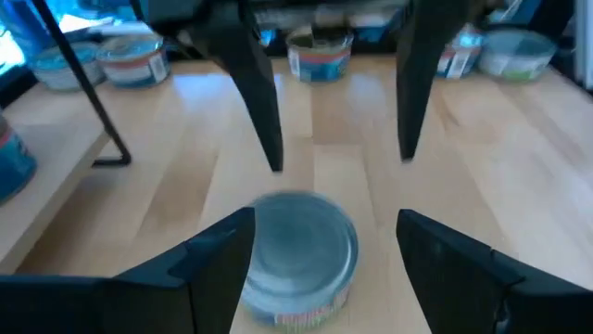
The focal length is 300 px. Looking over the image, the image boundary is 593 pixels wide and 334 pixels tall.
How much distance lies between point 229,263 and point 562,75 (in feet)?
1.590

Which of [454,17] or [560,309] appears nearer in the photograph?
[560,309]

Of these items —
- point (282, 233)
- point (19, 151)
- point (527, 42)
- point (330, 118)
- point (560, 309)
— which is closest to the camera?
point (560, 309)

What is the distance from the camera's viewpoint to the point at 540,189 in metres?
0.247

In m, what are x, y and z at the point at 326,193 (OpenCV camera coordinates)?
(0.023, 0.020, 0.252)

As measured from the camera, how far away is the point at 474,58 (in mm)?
369

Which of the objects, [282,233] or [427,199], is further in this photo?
[427,199]

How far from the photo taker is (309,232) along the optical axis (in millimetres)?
179

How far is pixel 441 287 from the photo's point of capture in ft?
0.262

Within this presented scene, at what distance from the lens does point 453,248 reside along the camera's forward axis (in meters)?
0.075

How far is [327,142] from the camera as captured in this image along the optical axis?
0.298 m

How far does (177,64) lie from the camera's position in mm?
425

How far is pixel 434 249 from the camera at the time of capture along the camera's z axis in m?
0.083

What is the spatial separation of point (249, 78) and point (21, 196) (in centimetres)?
18.5

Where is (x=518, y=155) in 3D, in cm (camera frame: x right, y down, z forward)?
(20.4, -1.4, 27.6)

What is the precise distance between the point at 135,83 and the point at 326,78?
9.45 inches

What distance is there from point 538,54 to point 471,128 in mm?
158
